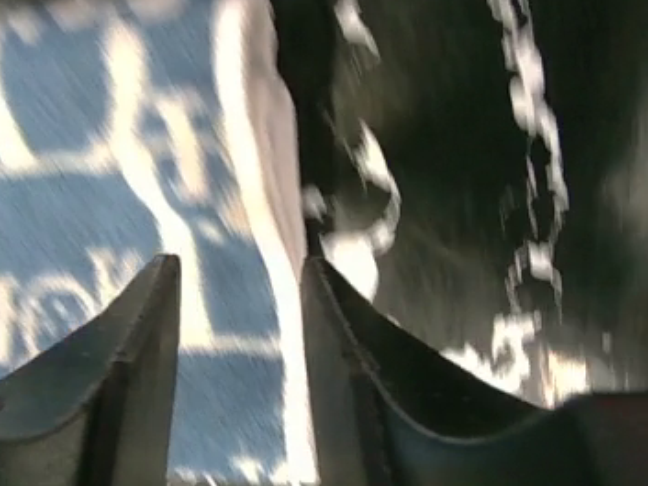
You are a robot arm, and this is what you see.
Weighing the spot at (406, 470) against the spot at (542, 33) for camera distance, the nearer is the spot at (406, 470).
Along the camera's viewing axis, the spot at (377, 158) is 17.8 cm out.
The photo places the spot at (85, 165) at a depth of 17.3 cm.
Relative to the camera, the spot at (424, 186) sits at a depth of 17.7 cm.
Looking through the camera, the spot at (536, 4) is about 15.7 cm away.
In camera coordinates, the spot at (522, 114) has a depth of 16.6 cm.
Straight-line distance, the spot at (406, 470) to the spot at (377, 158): 12.4 cm.
